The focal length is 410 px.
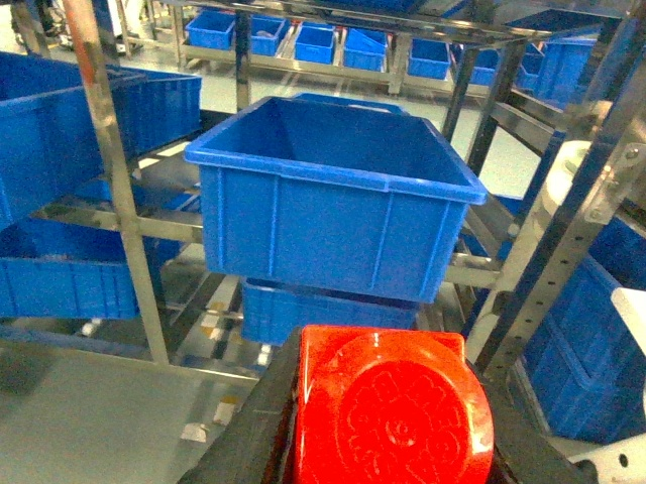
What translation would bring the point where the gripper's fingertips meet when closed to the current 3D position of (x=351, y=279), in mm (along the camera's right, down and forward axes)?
(20, 18, 441)

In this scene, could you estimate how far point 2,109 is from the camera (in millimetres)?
544

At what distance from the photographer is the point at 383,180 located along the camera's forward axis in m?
0.46

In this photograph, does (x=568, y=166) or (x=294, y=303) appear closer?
(x=568, y=166)

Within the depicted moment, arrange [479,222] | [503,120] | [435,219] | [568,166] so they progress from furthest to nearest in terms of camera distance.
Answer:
[503,120], [479,222], [568,166], [435,219]

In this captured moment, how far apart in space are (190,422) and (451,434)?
123.1 centimetres

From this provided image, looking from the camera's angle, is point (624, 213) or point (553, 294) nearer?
point (624, 213)

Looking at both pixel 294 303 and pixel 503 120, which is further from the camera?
pixel 503 120

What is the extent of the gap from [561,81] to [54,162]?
124.2 cm

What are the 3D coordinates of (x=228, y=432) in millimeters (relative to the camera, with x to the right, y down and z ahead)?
(-16, 29, 64)

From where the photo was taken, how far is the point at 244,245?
20.77 inches

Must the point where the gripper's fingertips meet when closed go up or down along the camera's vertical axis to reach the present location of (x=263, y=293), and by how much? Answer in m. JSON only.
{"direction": "down", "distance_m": 0.084}

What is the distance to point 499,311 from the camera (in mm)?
746

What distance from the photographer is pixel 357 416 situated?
0.06m

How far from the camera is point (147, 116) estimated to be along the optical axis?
98.2cm

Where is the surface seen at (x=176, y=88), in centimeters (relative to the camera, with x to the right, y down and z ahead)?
(-43.2, -45.4, 112.5)

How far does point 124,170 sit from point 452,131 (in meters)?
1.00

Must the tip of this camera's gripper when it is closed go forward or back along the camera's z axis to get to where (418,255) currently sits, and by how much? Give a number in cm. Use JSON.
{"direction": "forward", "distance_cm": 41.6}

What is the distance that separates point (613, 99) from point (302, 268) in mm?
464

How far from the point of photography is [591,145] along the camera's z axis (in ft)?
1.99

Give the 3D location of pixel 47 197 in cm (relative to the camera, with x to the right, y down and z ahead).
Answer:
(-47.4, -8.8, 67.1)

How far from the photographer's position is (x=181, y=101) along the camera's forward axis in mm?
1178

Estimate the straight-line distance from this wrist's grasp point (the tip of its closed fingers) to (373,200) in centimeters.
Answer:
39.0

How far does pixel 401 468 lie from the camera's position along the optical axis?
63mm

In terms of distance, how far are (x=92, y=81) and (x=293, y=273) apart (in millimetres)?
389

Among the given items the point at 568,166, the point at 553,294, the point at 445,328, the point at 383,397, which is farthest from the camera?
the point at 445,328

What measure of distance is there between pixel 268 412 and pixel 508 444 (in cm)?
3.8
